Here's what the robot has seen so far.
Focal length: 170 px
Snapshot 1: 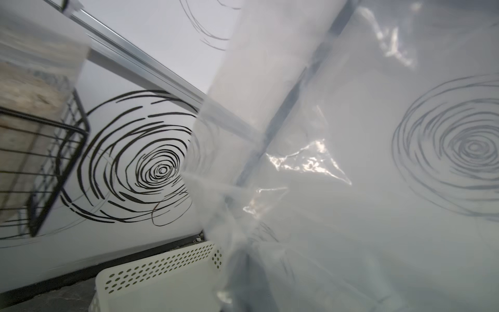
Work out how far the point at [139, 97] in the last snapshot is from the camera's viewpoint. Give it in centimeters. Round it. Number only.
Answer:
29
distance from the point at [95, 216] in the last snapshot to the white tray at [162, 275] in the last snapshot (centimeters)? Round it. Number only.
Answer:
21
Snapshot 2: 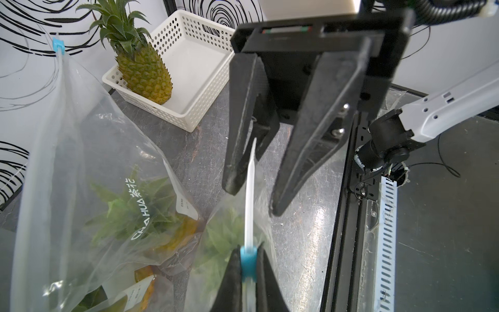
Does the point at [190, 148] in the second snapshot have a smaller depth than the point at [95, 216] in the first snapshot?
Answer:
No.
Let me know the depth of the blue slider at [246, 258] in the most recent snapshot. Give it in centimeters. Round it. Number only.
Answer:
9
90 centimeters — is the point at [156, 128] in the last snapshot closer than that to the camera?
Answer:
Yes.
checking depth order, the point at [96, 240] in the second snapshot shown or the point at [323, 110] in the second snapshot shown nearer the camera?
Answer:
point at [323, 110] in the second snapshot shown
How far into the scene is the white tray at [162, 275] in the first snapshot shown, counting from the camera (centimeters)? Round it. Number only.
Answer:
44
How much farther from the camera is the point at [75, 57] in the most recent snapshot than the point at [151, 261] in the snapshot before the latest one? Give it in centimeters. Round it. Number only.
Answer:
7
